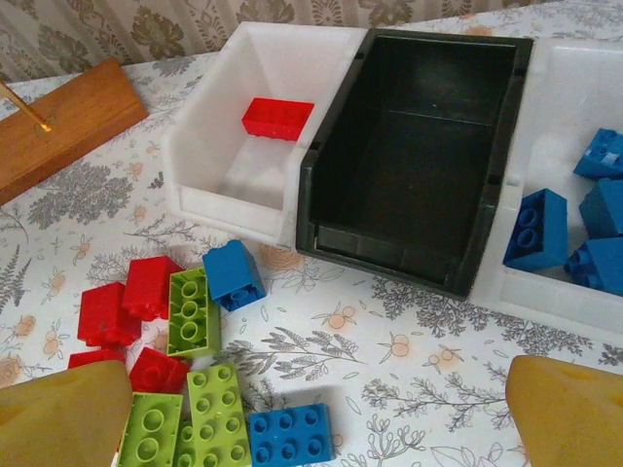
1. Which is farther from the robot gripper's fingertips: the blue brick @ column 288, row 437, or the red lego @ column 146, row 299?
the red lego
2. in the picture, is the red lego @ column 146, row 299 down or up relative to the lime green lego @ column 219, row 428?
up
3. Based on the image, should the gripper go right or left to steer clear of the lime green lego @ column 219, row 428?
right
